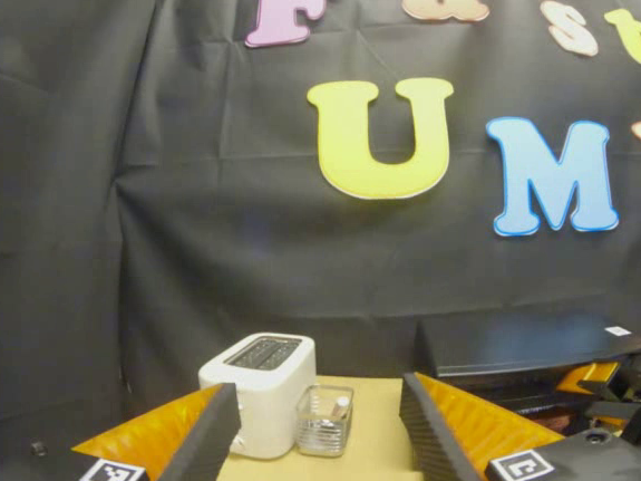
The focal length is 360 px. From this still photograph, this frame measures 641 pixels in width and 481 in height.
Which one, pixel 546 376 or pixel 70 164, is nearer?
pixel 546 376

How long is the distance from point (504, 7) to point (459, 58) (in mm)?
310

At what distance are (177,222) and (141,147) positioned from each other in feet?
0.813

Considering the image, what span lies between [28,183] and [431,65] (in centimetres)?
97.8

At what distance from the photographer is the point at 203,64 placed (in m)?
0.842

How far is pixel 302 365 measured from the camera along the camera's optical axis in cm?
52.1

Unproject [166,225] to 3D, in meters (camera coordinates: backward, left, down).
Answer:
(-0.803, 0.371, -0.037)

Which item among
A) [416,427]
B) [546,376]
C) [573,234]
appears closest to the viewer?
[416,427]

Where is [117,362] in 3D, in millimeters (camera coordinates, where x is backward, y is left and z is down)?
(-713, 482, 340)

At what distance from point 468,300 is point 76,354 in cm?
88.1

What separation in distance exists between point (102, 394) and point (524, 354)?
841mm

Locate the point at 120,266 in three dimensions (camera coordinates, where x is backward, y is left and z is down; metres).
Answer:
(-0.790, 0.496, 0.079)

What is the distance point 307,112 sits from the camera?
80.5 cm

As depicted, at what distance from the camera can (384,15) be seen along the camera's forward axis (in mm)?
795

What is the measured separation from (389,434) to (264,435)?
0.225 m

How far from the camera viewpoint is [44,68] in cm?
52.7

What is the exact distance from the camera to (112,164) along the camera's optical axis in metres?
0.748

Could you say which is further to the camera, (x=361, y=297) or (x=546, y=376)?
(x=361, y=297)

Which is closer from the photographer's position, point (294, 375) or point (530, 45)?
point (294, 375)

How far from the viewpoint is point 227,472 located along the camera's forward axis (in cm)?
40.6

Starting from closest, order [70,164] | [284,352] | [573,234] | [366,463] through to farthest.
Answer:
1. [366,463]
2. [284,352]
3. [70,164]
4. [573,234]

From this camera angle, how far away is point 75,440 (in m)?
0.531

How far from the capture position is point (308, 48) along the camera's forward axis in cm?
81.8
